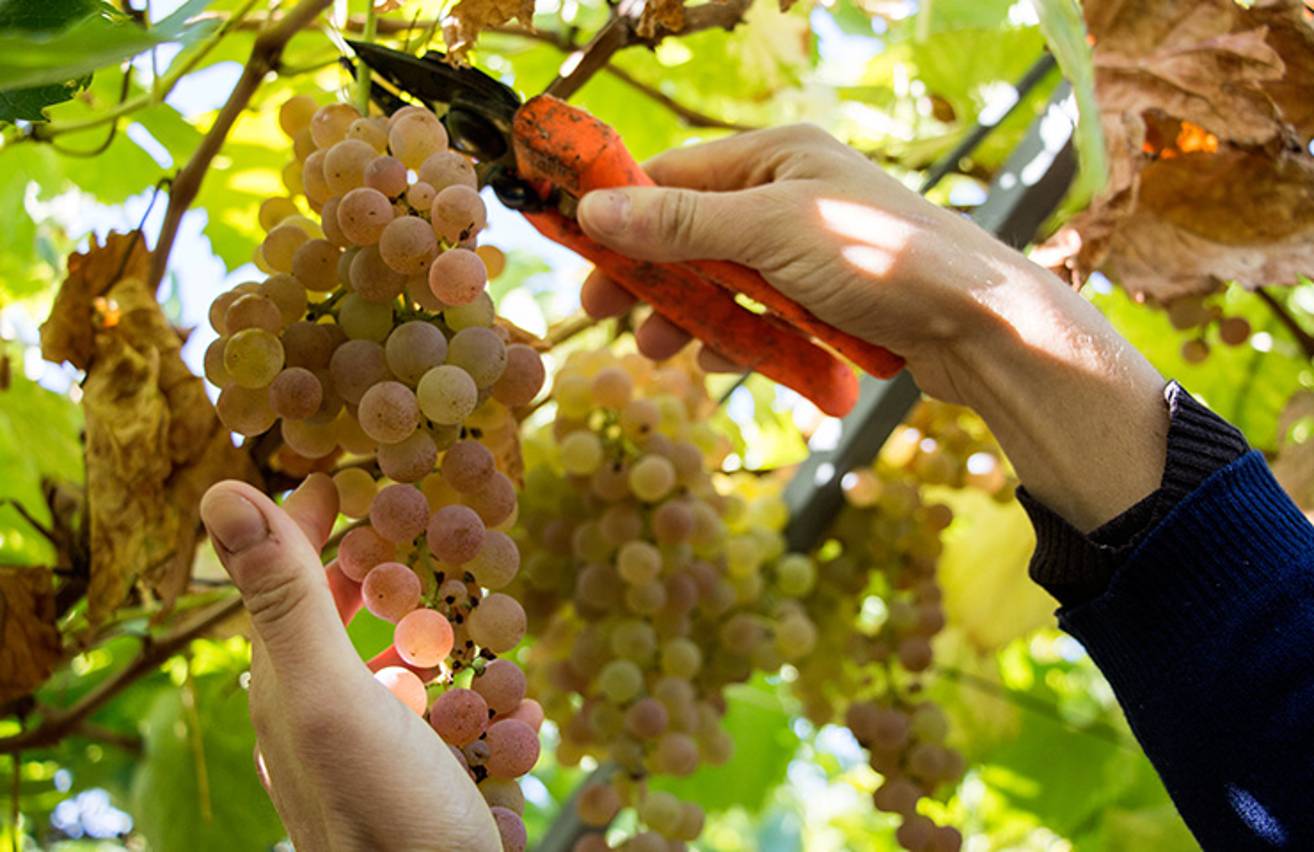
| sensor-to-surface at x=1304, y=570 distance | 43.6 centimeters |
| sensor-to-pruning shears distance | 43.6 centimeters |
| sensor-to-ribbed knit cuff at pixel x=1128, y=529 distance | 45.7 centimeters |
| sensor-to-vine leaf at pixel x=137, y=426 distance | 42.1 centimeters |
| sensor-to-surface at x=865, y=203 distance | 44.5 centimeters |
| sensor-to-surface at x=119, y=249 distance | 45.8 centimeters |
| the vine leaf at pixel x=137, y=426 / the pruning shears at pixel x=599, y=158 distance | 16.4 centimeters |
